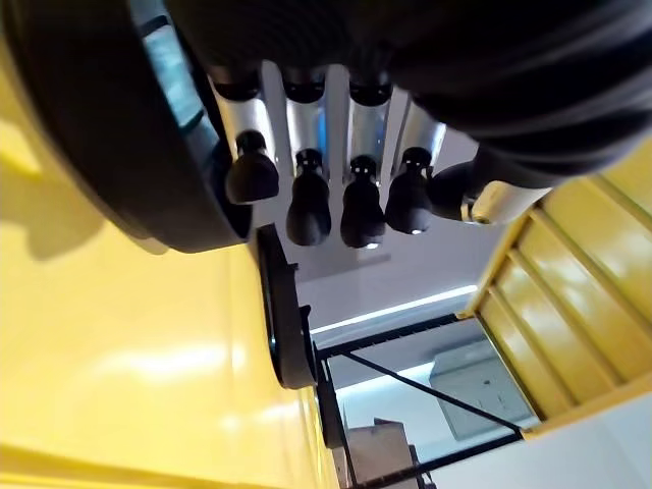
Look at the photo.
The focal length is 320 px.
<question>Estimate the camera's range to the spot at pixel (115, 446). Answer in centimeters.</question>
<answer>10.9 cm</answer>
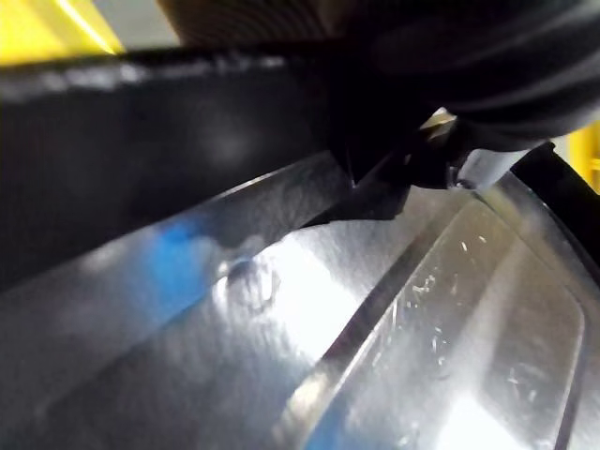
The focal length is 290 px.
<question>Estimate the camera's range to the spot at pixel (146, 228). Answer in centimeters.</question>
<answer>6.7 cm</answer>
